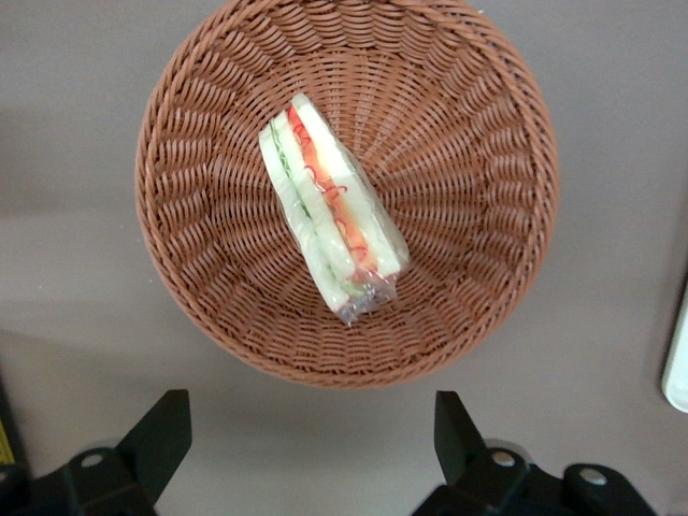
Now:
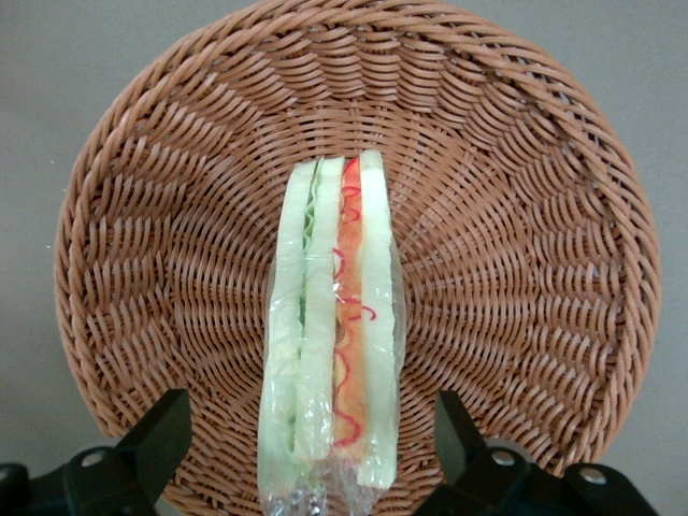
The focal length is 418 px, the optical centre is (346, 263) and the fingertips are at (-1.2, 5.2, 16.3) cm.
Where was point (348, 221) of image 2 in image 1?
[305, 146]
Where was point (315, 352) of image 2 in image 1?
[323, 226]
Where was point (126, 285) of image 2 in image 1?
[208, 271]
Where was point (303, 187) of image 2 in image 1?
[270, 143]
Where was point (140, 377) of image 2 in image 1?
[249, 322]
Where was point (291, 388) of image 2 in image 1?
[320, 251]
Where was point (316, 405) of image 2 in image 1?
[337, 251]
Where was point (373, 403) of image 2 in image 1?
[366, 231]
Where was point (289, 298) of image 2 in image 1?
[295, 208]
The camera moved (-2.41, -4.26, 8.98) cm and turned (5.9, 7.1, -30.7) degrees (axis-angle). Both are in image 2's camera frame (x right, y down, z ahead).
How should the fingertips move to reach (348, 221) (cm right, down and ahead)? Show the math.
Match in image 1: (305, 146)
Lens distortion: small
Without the rotation = (305, 146) rotated by (-5.9, -7.1, 30.7) degrees = (310, 171)
Shift in y = 171 - 221 = -50 px
Pixels from centre = 171 - 263 = -92 px
Depth = (focal length * move down - pixels from centre * move ahead) / shift = (418 * (-4.26) - (-92) * 8.98) / (-50) = (-1780.68 - (-826.16)) / (-50) = -954.52 / (-50) = 19.1 cm
Right of the camera = (x - centre x) * depth / focal length = (348 - 346) * 19.1 / 418 = 0.1 cm
Down from the camera = (y - centre y) * depth / focal length = (221 - 263) * 19.1 / 418 = -1.9 cm
Offset = (right, down, depth) - fingertips = (0.1, -1.9, 19.1) - (-1.2, 5.2, 16.3) = (1.3, -7.1, 2.8) cm
Would closing now pinch that exact spot? no
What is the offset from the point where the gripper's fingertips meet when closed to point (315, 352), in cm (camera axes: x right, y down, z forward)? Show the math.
Match in image 1: (323, 226)
Lens distortion: small
Without the rotation = (323, 226) rotated by (-5.9, -7.1, 30.7) degrees = (284, 247)
Shift in y = 247 - 352 = -105 px
Pixels from centre = 247 - 263 = -16 px
Depth = (focal length * move down - pixels from centre * move ahead) / shift = (418 * (-4.26) - (-16) * 8.98) / (-105) = (-1780.68 - (-143.68)) / (-105) = -1637 / (-105) = 15.6 cm
Right of the camera = (x - centre x) * depth / focal length = (315 - 346) * 15.6 / 418 = -1.2 cm
Down from the camera = (y - centre y) * depth / focal length = (352 - 263) * 15.6 / 418 = 3.3 cm
Offset = (right, down, depth) - fingertips = (-1.2, 3.3, 15.6) - (-1.2, 5.2, 16.3) = (0.0, -1.9, -0.7) cm
Would closing now pinch that exact spot? no
